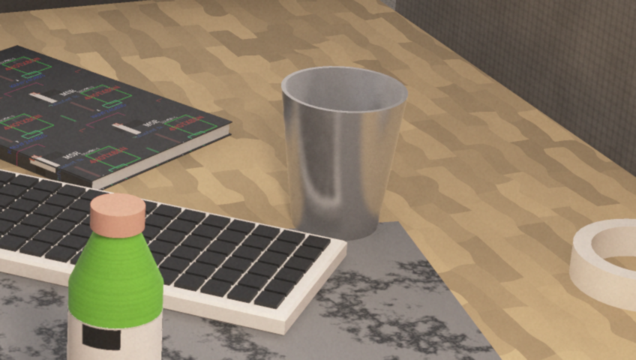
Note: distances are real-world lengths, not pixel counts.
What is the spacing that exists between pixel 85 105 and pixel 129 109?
1.45 inches

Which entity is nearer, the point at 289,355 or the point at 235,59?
the point at 289,355

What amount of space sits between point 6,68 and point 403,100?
423 mm

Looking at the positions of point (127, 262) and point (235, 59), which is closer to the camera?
point (127, 262)

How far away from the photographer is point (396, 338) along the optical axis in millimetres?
1247

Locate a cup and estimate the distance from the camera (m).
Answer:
(340,147), 1.335 m

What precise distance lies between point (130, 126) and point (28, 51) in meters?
0.187

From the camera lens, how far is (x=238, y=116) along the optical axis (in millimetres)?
1582

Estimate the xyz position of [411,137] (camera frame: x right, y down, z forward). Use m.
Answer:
(0.077, -0.035, 1.565)

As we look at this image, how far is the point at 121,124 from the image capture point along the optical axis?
1.518 meters

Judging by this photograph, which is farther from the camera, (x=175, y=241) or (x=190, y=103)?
(x=190, y=103)

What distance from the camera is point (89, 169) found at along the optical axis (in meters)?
1.434

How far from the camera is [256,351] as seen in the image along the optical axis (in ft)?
4.001

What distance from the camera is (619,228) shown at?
4.508 ft

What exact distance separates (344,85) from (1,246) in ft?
0.931

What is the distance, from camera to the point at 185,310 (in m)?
1.256

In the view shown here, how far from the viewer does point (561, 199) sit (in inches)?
57.91

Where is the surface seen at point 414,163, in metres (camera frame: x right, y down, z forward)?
(0.077, -0.013, 1.515)
